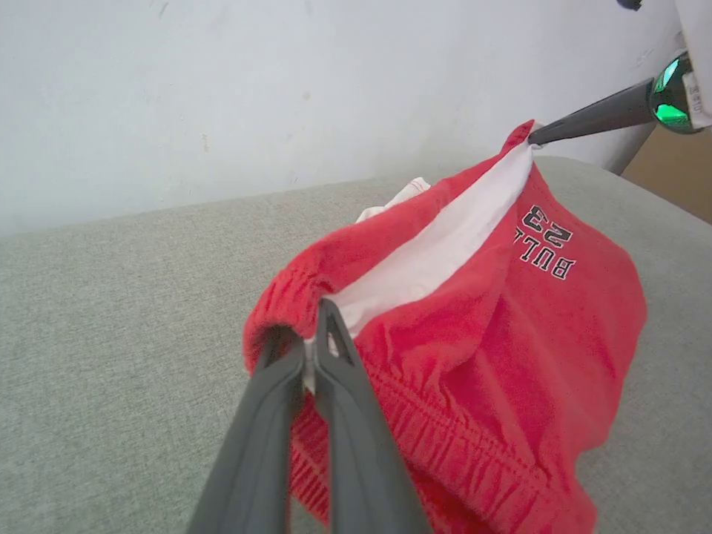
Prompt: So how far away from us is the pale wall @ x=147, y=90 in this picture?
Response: Approximately 34.6 cm.

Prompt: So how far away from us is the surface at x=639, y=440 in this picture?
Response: Approximately 19.9 cm.

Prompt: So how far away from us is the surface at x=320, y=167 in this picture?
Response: Approximately 51.3 cm.

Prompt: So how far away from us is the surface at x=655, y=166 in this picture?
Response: Approximately 92.1 cm.

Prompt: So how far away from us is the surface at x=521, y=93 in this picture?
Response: Approximately 61.6 cm.

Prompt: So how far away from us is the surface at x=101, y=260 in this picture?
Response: Approximately 22.4 cm.

